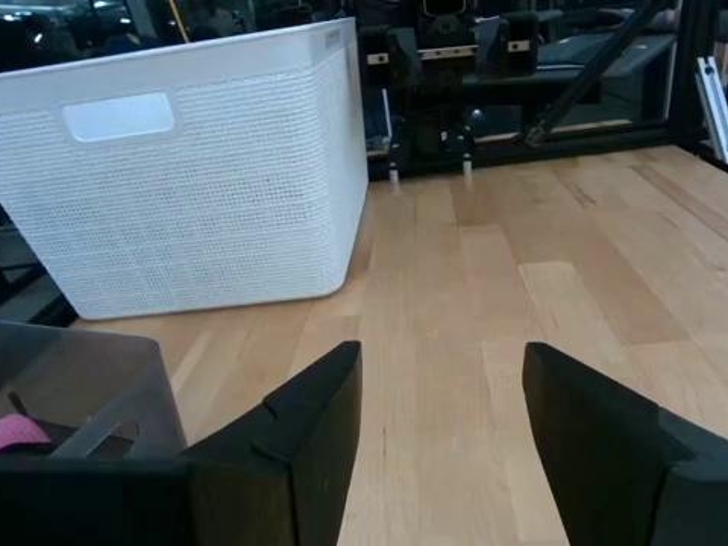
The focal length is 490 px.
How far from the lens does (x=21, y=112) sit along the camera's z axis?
1.182 feet

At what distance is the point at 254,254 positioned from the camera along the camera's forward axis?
418 mm

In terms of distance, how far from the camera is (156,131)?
364 mm

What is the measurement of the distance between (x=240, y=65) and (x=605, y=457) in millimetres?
340

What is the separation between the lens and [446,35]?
523mm

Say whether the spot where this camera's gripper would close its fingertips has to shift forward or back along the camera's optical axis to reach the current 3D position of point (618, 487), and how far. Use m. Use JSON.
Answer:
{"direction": "back", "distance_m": 0.041}

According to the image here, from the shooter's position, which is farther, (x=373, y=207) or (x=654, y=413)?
(x=373, y=207)

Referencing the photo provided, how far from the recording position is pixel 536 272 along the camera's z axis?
43.3 centimetres

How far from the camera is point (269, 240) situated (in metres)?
0.411

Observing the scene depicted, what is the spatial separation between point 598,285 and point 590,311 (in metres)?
0.043

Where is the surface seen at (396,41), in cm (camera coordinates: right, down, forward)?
(3.7, -25.5, 54.1)

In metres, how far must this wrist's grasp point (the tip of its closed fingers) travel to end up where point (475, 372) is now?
0.227

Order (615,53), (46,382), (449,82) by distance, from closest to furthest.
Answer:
(46,382), (449,82), (615,53)

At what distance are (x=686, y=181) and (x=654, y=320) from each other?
1.113 ft

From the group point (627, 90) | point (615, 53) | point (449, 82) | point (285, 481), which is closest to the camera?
point (285, 481)

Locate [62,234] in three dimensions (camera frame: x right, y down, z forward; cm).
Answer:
(-24.5, -3.1, 41.3)

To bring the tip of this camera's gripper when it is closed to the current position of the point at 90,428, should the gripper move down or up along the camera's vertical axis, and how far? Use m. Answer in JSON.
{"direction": "down", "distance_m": 0.046}

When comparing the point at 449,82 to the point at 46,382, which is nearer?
the point at 46,382

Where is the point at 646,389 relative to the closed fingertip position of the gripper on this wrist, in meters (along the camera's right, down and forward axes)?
(0.156, 0.051, 0.178)

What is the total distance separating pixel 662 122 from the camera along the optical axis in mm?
737

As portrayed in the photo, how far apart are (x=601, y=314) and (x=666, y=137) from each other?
0.519 meters

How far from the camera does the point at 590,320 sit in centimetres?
35.6

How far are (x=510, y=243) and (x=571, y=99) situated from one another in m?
0.359

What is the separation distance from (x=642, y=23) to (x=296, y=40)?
55.3 centimetres

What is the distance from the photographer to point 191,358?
0.384 m

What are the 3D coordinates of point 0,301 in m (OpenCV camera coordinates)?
(-1.232, 0.096, 1.729)
